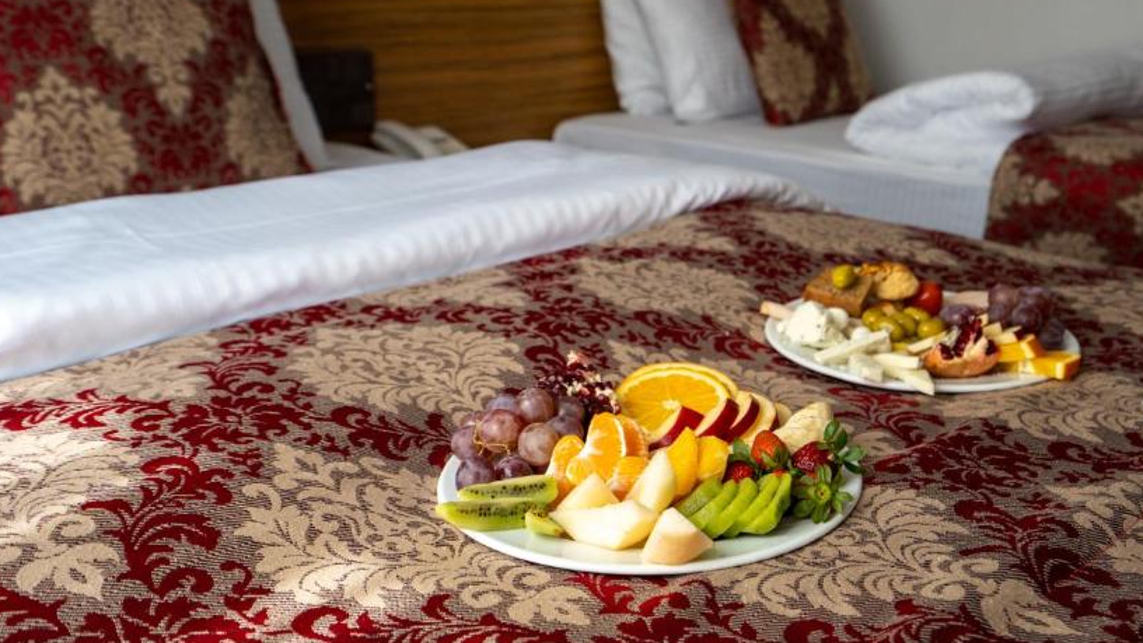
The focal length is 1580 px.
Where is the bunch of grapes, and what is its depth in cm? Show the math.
Pixel: (514, 434)
Edge pixels: (455, 474), (580, 401)
Apparent size = √((580 − 455)² + (474 − 401)²) = 145 px
Real size ≈ 9.9 cm
Distance = focal length × real size ÷ apparent size = 1580 × 9.9 ÷ 145 = 107.9 cm
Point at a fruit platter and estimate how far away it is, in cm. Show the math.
Pixel: (647, 472)
Edge pixels: (441, 472), (860, 472)
Apparent size = 860 − 441 = 419 px
Real size ≈ 28.1 cm
Distance = focal length × real size ÷ apparent size = 1580 × 28.1 ÷ 419 = 106.0 cm
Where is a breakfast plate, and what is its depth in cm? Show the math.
Pixel: (631, 558)
Edge pixels: (464, 533), (843, 520)
Apparent size = √((843 − 464)² + (533 − 520)²) = 379 px
Real size ≈ 24.4 cm
Distance = focal length × real size ÷ apparent size = 1580 × 24.4 ÷ 379 = 101.7 cm
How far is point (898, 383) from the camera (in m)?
1.257
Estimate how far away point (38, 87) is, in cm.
159.1
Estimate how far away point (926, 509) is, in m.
1.083
